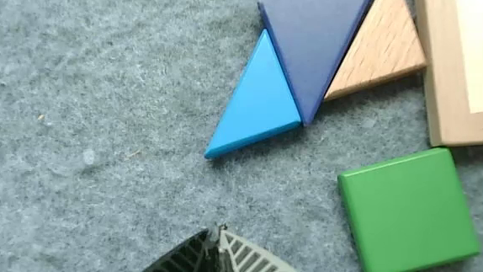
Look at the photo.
The green square at (408, 210) has a width of four centimetres.
The z-distance from the camera to the green square at (408, 210) is twelve centimetres.
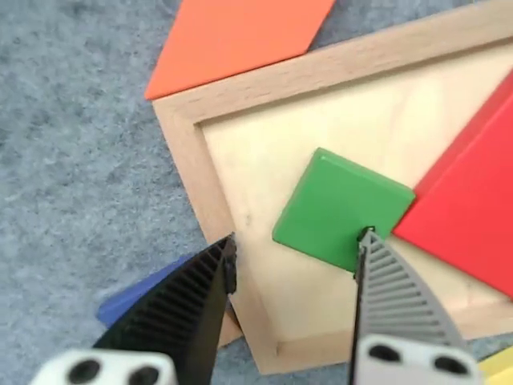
The z-distance from the camera to the green square at (341, 204) is twelve centimetres.
